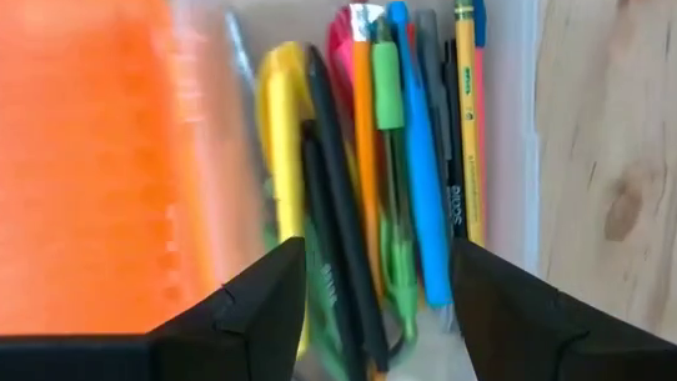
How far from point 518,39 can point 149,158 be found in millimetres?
174

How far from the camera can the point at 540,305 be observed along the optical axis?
0.07 m

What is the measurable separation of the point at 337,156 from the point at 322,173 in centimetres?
1.0

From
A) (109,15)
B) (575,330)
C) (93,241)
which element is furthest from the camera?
(93,241)

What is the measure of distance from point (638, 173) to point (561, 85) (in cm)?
6.0

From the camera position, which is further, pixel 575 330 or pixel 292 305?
pixel 292 305

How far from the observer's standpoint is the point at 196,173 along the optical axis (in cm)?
15.3

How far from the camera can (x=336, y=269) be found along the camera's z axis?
0.18 meters

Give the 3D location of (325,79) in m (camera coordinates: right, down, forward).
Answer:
(-0.005, -0.045, 0.165)

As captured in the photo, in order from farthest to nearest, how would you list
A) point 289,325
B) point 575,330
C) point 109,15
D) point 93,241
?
1. point 93,241
2. point 109,15
3. point 289,325
4. point 575,330

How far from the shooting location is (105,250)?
0.617 ft

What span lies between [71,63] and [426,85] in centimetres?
15.0

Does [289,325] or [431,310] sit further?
[431,310]

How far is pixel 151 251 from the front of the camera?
0.19 m

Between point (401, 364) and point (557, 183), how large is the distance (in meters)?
0.12

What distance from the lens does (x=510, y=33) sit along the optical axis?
17.8cm

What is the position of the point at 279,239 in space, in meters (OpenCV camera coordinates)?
(-0.026, 0.021, 0.177)

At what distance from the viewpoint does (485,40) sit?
166mm

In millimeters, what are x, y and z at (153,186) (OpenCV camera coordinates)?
(-84, -2, 185)

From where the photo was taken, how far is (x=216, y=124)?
0.542 ft

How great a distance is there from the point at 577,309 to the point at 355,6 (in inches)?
5.23

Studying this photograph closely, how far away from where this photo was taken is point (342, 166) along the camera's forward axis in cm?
16.7

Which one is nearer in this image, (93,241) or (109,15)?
(109,15)
